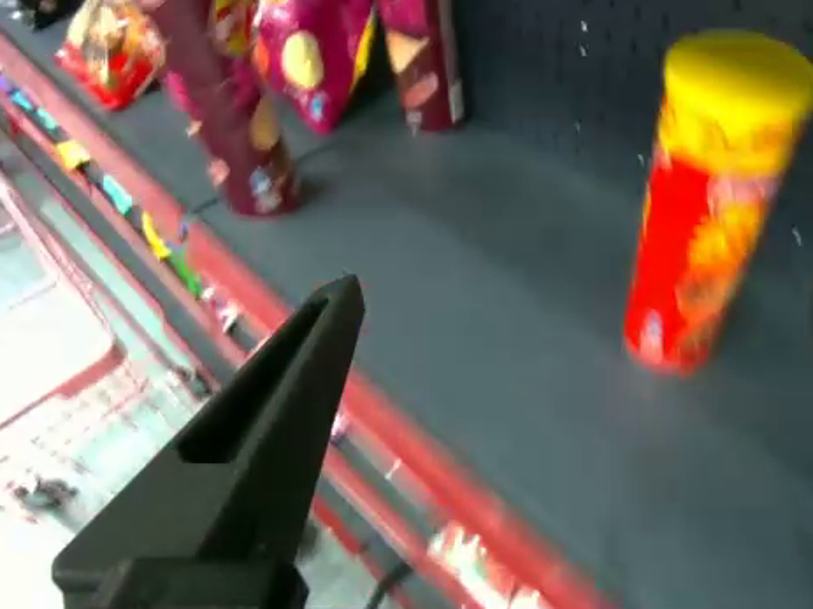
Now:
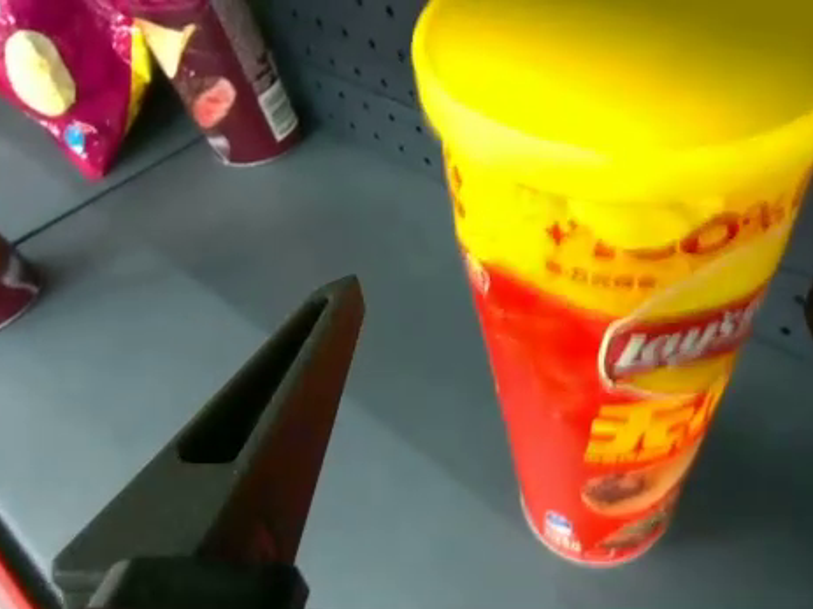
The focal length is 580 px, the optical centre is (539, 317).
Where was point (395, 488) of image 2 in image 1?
[546, 329]
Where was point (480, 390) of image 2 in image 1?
[596, 284]
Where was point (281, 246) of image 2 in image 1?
[458, 189]
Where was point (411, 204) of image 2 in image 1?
[544, 172]
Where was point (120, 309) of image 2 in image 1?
[358, 216]
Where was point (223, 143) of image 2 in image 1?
[418, 119]
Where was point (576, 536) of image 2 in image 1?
[667, 341]
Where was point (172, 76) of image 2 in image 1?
[400, 70]
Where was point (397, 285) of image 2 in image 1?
[538, 220]
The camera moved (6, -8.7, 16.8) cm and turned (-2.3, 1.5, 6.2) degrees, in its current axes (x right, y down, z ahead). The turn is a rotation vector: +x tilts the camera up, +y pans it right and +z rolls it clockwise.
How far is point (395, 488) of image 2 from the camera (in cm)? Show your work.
Match in image 1: (546, 329)
Lens distortion: small
With the camera's turn undone = (546, 329) rotated by (2.3, -1.5, -6.2) degrees = (531, 306)
Parallax in y = 306 − 488 = -182 px
Pixels from centre = 306 − 317 = -11 px
Depth = (focal length × move down − pixels from centre × move ahead) ÷ parallax = (580 × (-8.7) − (-11) × 16.8) ÷ (-182) = (-5046 − (-184.8)) ÷ (-182) = -4861.2 ÷ (-182) = 26.7 cm
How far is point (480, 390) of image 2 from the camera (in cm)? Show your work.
Match in image 1: (596, 284)
Lens distortion: small
With the camera's turn undone = (596, 284) rotated by (2.3, -1.5, -6.2) degrees = (576, 256)
Parallax in y = 256 − 390 = -134 px
Pixels from centre = 256 − 317 = -61 px
Depth = (focal length × move down − pixels from centre × move ahead) ÷ parallax = (580 × (-8.7) − (-61) × 16.8) ÷ (-134) = (-5046 − (-1024.8)) ÷ (-134) = -4021.2 ÷ (-134) = 30.0 cm
